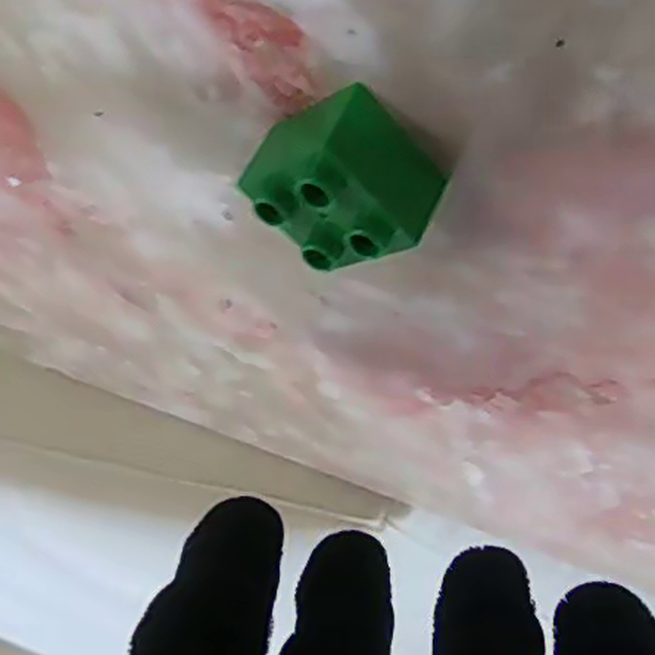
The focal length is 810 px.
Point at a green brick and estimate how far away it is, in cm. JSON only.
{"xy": [343, 177], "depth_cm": 17.9}
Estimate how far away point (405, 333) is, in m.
0.263
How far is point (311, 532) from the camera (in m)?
0.372
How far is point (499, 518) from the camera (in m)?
0.361
